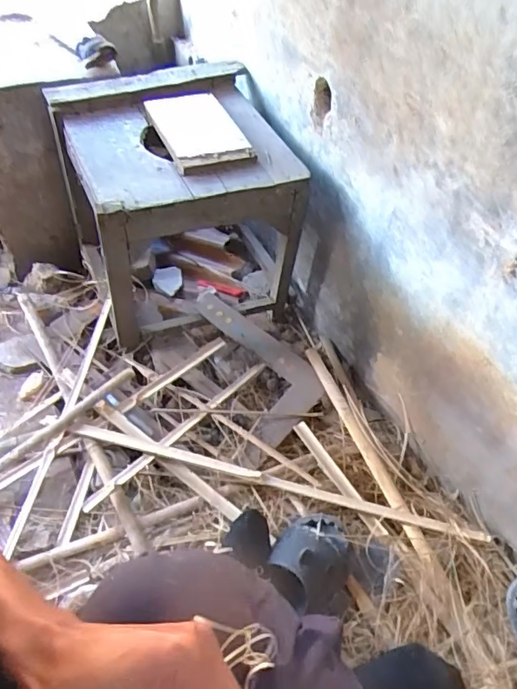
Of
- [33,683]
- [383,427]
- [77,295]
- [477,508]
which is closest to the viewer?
[33,683]

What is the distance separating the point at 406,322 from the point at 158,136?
0.62 metres

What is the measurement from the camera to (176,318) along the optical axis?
4.186ft

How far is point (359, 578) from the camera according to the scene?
2.904ft

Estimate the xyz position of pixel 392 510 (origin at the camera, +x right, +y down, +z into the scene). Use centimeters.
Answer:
(24.2, 29.8, 94.6)

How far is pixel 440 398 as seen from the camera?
0.95m

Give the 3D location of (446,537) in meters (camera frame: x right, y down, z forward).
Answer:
(0.319, 0.326, 0.890)

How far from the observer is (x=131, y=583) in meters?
0.37

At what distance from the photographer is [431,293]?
90.5 centimetres

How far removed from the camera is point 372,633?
831mm

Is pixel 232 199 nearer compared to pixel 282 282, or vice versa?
pixel 232 199

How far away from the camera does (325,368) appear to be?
120.3 centimetres

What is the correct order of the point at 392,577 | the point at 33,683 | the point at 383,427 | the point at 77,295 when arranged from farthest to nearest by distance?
the point at 77,295, the point at 383,427, the point at 392,577, the point at 33,683

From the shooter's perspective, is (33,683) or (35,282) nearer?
(33,683)

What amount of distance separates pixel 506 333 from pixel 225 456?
0.56 metres

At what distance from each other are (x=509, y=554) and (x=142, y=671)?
83.6cm

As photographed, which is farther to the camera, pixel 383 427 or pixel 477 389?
pixel 383 427

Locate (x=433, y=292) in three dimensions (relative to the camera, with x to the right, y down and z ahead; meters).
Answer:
(0.299, -0.089, 0.903)

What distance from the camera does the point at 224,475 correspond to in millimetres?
1001

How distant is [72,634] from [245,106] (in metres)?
1.12

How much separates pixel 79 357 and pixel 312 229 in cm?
60.2

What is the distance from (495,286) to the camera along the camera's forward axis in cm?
77.3

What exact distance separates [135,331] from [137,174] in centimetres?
36.4
